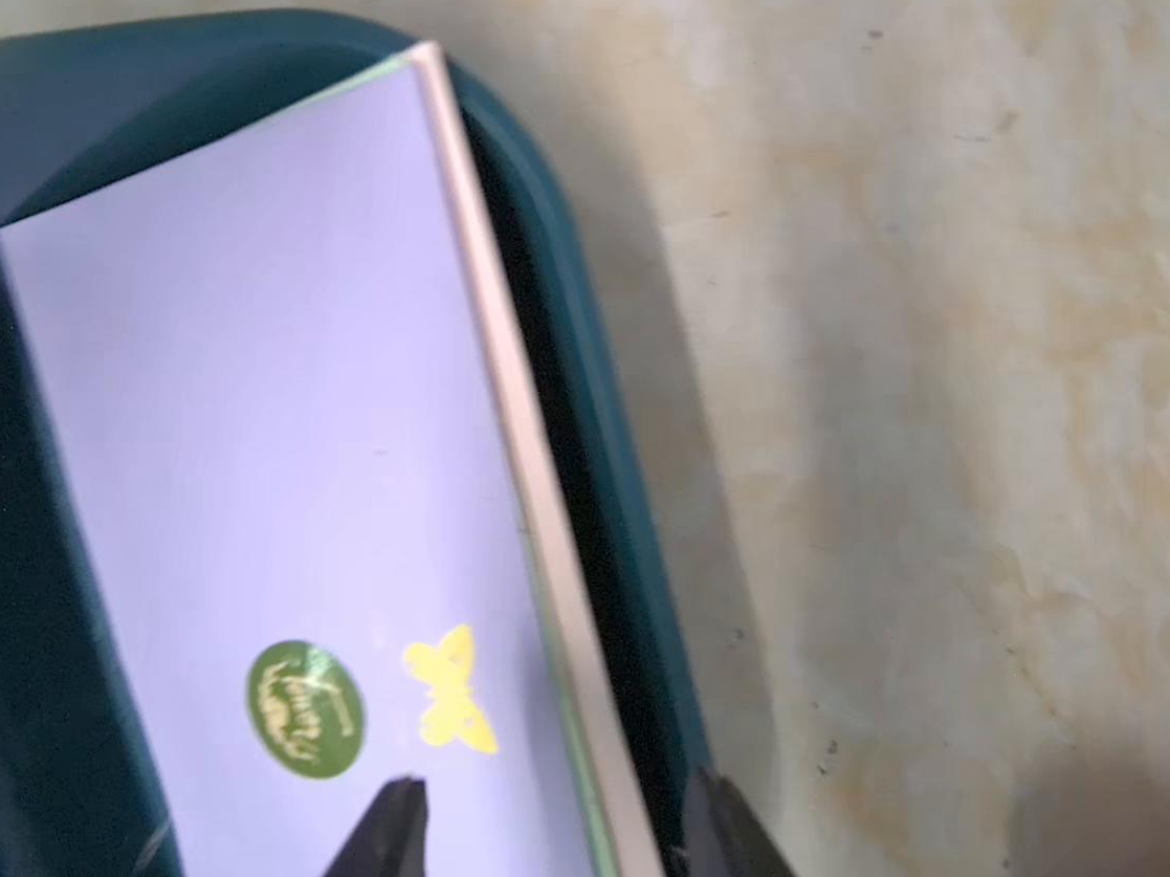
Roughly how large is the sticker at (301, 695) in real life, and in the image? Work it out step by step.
Physical span ≈ 2.8 cm
Edges: (284, 642), (329, 777)
Span in the image = √((329 - 284)² + (777 - 642)²) = 142 px
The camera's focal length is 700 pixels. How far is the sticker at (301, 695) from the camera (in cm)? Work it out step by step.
Depth = focal length × physical span / span in the image = 700 × 2.8 / 142 = 13.8 cm
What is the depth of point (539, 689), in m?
0.124
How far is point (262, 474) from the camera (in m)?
0.138
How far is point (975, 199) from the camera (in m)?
0.252
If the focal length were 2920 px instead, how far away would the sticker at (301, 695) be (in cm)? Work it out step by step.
Depth = focal length × physical span / span in the image = 2920 × 2.8 / 142 = 57.6 cm
